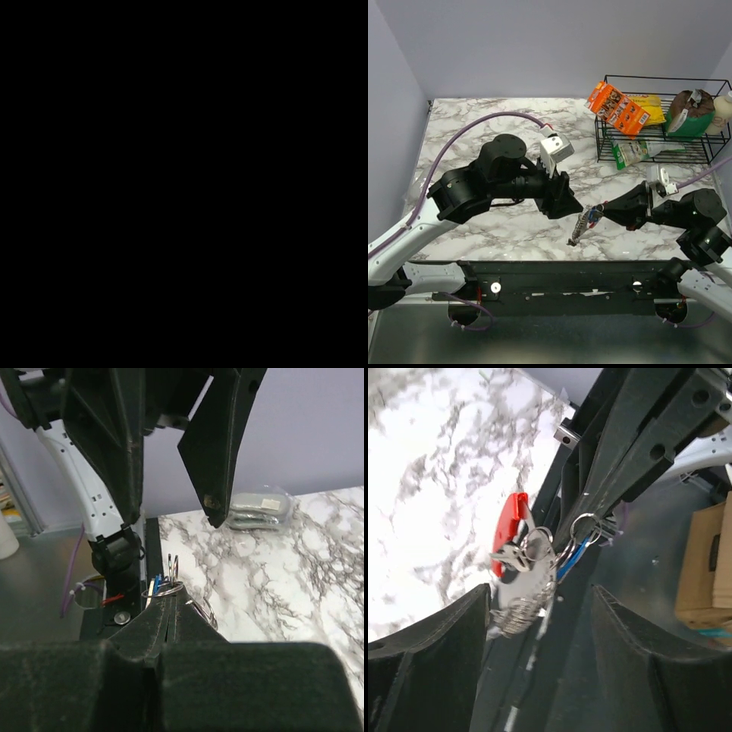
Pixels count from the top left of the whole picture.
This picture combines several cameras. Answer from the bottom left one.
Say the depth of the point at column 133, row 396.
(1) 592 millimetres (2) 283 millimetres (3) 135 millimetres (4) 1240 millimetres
(3) 135 millimetres

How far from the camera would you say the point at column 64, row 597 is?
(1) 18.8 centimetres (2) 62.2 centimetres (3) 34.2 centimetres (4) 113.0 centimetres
(2) 62.2 centimetres

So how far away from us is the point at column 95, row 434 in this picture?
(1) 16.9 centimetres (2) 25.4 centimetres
(1) 16.9 centimetres

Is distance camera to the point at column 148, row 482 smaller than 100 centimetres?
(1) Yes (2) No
(1) Yes

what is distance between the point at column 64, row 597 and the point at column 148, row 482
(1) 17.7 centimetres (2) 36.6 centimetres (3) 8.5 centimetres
(2) 36.6 centimetres

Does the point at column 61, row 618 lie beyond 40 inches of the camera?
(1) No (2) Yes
(1) No

